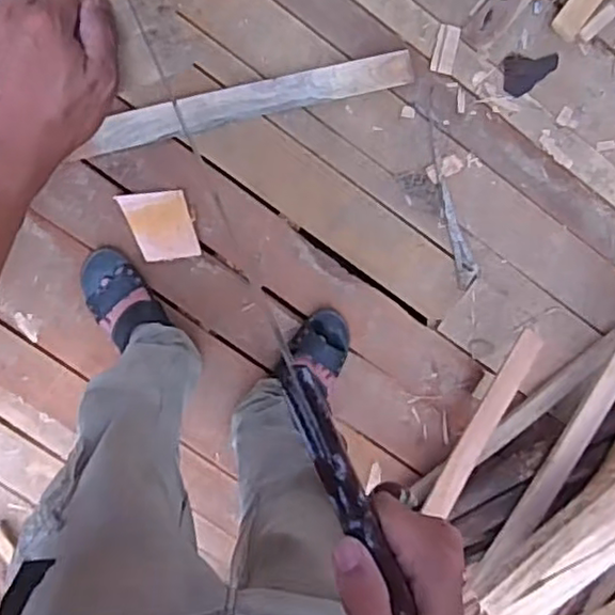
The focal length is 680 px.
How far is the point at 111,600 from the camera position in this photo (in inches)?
22.41

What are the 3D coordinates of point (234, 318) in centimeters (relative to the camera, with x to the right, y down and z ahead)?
(-13.1, 1.5, 125.3)

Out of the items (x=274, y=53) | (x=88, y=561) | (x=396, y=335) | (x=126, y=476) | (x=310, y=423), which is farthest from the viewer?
(x=396, y=335)

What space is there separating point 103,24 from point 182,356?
81.0 centimetres

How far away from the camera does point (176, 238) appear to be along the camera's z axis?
3.983ft

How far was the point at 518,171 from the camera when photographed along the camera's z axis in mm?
1225

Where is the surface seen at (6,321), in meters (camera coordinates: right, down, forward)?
(-0.523, 0.018, 1.231)

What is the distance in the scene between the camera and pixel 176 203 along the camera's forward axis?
3.925 ft

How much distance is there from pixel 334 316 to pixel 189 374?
0.273m

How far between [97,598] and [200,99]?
80.5 centimetres

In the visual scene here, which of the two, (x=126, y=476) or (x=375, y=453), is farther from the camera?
(x=375, y=453)

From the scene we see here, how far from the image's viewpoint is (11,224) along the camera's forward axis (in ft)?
1.222

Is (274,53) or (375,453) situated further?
(375,453)

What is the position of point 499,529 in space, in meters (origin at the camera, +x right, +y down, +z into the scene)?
(0.343, 0.385, 1.259)

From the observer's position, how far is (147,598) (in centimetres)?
57.2

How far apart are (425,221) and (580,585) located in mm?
660

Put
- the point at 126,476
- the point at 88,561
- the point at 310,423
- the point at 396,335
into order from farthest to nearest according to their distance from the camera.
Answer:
the point at 396,335 → the point at 126,476 → the point at 88,561 → the point at 310,423

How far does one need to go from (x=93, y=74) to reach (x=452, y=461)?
966mm

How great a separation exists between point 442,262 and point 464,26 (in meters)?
0.431

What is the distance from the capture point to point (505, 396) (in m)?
1.171

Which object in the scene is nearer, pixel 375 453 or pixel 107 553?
pixel 107 553

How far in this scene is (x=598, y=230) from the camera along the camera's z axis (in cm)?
125.2

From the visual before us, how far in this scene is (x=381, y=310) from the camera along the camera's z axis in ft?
4.132
